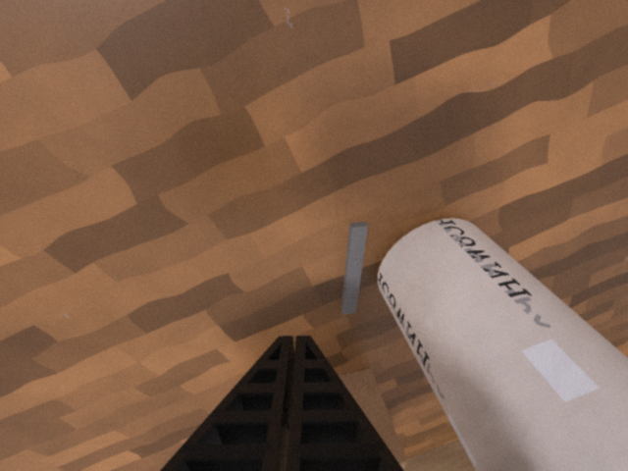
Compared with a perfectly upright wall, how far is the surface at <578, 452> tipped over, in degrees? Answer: 0°.
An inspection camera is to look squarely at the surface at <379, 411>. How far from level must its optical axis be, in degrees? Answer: 0°.
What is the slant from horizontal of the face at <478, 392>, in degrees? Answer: 90°.
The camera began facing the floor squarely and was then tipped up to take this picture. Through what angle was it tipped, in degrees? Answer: 37°.
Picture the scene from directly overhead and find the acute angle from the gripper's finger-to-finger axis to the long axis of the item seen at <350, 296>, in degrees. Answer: 87°.
